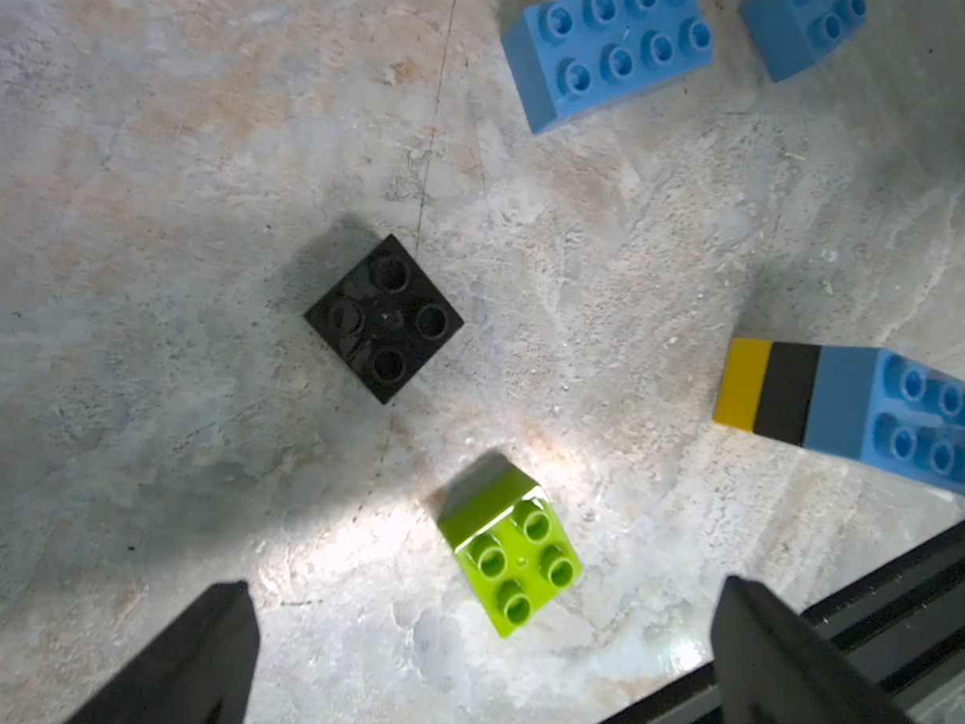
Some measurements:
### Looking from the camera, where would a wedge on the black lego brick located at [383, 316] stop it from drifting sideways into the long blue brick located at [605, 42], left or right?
right

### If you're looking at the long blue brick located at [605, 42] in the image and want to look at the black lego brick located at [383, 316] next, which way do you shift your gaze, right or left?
left

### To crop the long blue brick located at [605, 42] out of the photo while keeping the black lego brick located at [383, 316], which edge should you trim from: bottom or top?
top

